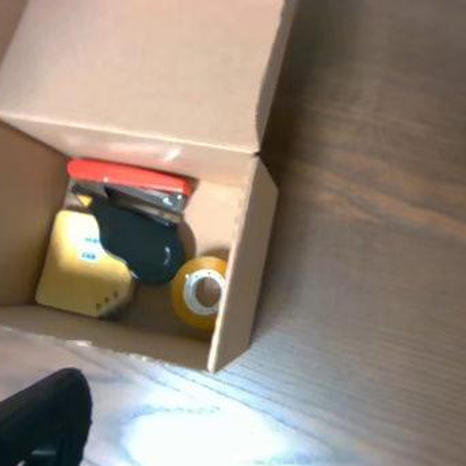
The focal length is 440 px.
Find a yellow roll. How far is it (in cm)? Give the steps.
Position in the image: (205, 268)
Opposite edges: (188, 323), (206, 256)
Size in the image = √((206 − 188)² + (323 − 256)²) = 69 px
Real size ≈ 5.4 cm
Distance from the camera = focal length × real size / size in the image = 440 × 5.4 / 69 = 34.4 cm
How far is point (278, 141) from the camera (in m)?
0.369
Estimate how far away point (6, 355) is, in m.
0.376
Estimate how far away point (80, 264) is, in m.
0.359
